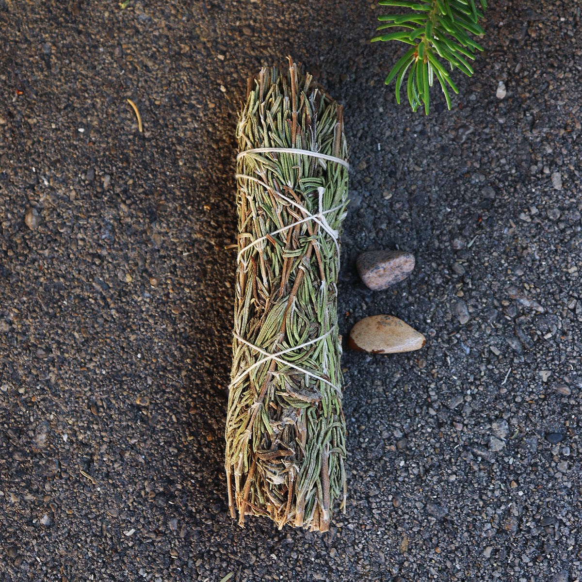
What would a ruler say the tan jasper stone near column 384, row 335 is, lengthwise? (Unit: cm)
2.7 cm

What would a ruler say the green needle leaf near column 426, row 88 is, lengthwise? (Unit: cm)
1.6 cm

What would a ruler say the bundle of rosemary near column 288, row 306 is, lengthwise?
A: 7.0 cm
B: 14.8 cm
B: 14.8 cm

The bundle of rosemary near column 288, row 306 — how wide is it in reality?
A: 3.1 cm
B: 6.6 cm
A: 3.1 cm

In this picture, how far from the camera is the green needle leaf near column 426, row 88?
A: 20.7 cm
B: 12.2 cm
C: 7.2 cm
A: 20.7 cm

